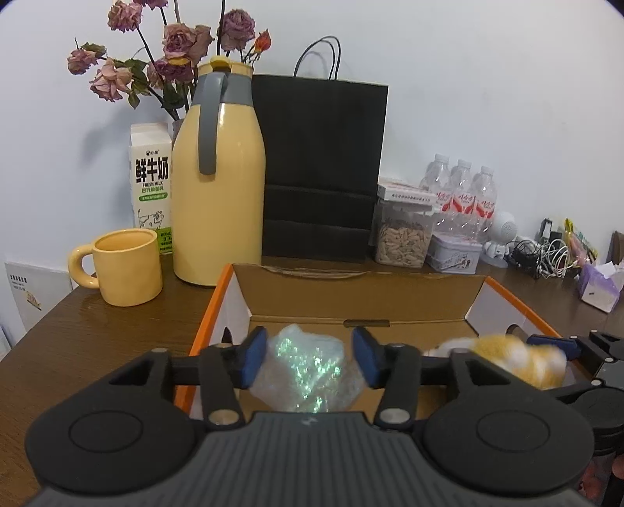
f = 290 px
[INFO] camera-to-point at column 412, row 116 distance (centimeters): 54.8
[INFO] depth diff the point at column 403, row 137 - the yellow mug at column 125, row 265 (centimeters): 26.6
[INFO] nearest to cam (the toy at column 519, row 359|the open cardboard box at column 363, row 296): toy
[INFO] the point at column 251, row 69 range from camera (centimeters): 33.5
[INFO] sensor-to-point at column 196, row 119 distance (centimeters): 31.9
[INFO] the point at column 544, row 218 depth estimate (centimeters): 63.6
[INFO] shallower of the point at column 489, row 216 and the point at column 196, row 36: point at column 196, row 36
[INFO] range the open cardboard box at column 363, row 296 to the point at column 196, row 119 (centimeters): 30.2
